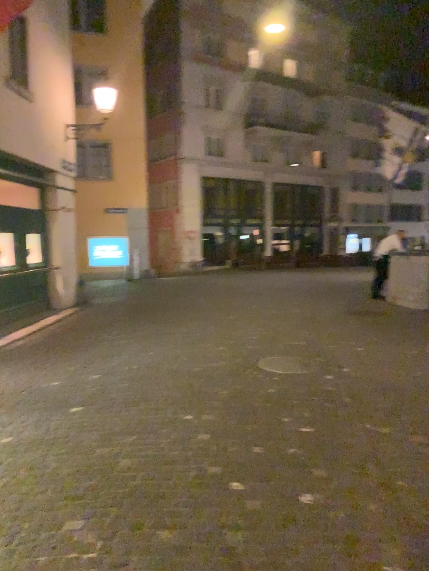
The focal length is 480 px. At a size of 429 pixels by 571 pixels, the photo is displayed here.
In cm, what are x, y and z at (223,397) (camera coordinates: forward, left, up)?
(449, -9, -112)

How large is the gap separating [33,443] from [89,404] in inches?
31.8

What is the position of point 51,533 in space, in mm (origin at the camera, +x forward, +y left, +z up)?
(2502, 854, -1340)

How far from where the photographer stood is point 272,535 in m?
2.46

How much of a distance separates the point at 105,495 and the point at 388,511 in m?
1.65

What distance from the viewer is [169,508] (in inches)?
106

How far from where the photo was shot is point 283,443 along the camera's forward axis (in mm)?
3527

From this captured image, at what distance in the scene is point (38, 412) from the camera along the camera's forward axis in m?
4.31

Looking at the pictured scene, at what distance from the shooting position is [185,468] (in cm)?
315

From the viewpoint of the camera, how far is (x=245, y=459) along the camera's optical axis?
327 centimetres

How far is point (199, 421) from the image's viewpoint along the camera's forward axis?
393 cm

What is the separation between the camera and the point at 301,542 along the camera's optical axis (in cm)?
242

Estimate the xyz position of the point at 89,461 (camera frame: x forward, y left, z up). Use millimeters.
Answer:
(3295, 862, -1268)

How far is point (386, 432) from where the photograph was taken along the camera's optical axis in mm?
3732
